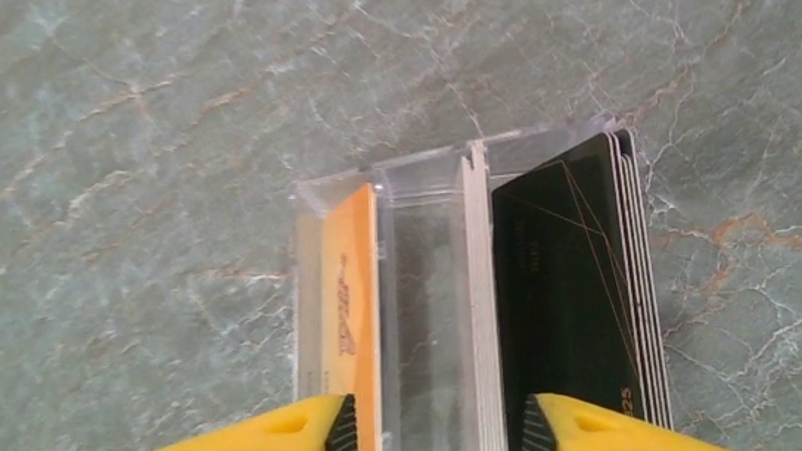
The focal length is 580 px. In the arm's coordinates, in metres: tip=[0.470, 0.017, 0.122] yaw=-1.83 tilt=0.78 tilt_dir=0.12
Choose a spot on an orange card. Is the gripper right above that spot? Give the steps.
Orange card: at (351, 313)
Going straight down, the gripper lands at: (499, 404)
Offset right in the image ≈ -0.051 m
Offset up in the image ≈ 0.024 m
Image right, in the arm's axes = (cos(yaw), sin(yaw)) = (cos(-1.83), sin(-1.83)) = (-0.256, -0.967)
Image up, in the arm's axes = (-sin(yaw), cos(yaw)) = (0.967, -0.256)
Move = offset right × image right + offset up × image up = -0.051 × (-0.256, -0.967) + 0.024 × (0.967, -0.256) = (0.036, 0.043) m
Goal = tip + move = (0.470, 0.017) + (0.036, 0.043) = (0.506, 0.060) m
Length of the move = √(0.036² + 0.043²) = 0.056 m
Lined up (within 0.02 m)? 0.056 ≥ 0.02, so no
